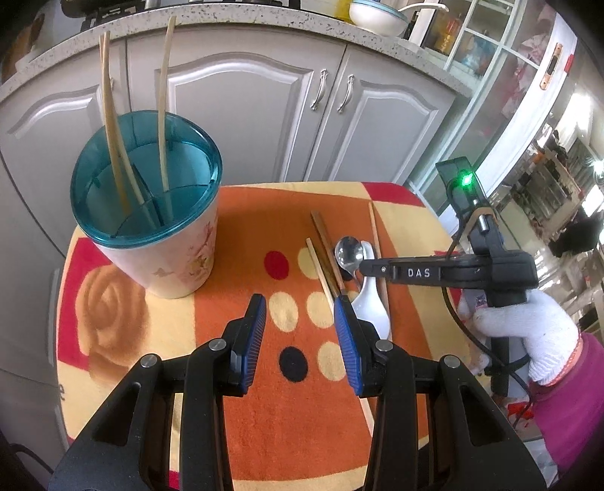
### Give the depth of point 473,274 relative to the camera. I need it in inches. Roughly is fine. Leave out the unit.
5

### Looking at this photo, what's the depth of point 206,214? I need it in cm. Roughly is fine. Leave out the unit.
14

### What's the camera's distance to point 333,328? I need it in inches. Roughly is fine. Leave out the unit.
9

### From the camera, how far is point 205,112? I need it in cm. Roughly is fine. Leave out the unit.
40

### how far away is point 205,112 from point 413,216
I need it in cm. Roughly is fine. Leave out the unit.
46

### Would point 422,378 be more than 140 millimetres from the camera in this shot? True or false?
false

